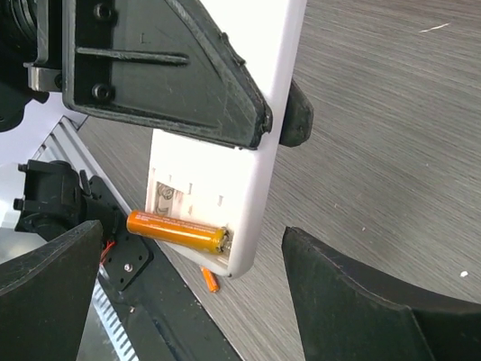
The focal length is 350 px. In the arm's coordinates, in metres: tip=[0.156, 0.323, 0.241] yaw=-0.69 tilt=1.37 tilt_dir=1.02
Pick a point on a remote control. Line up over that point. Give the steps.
Remote control: pixel (282, 73)
Going straight down, the gripper lands at: (191, 232)
Error right in the image ≈ 0.059 m
Error up in the image ≈ 0.031 m
Image right, in the arm's axes = (cos(yaw), sin(yaw)) = (cos(-0.69), sin(-0.69)) = (0.771, -0.637)
Image up, in the arm's axes = (-sin(yaw), cos(yaw)) = (0.637, 0.771)
Move = error right · image right + error up · image up = 0.059 · (0.771, -0.637) + 0.031 · (0.637, 0.771) = (0.065, -0.014) m
New position = tip + move = (0.156, 0.323) + (0.065, -0.014) = (0.221, 0.309) m
Distance to move = √(0.065² + (-0.014)²) = 0.066 m
Lined up already (within 0.02 m)? 0.066 ≥ 0.02, so no
